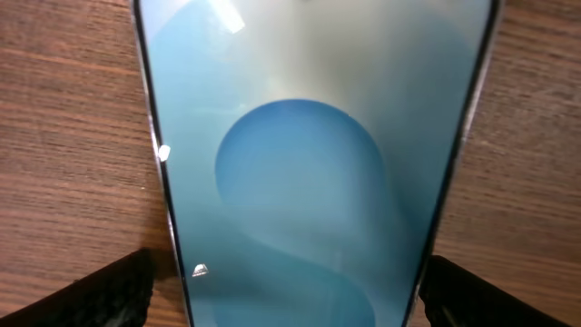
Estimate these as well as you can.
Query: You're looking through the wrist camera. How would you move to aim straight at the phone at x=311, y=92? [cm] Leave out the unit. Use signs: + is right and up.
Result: +0.6, +5.7
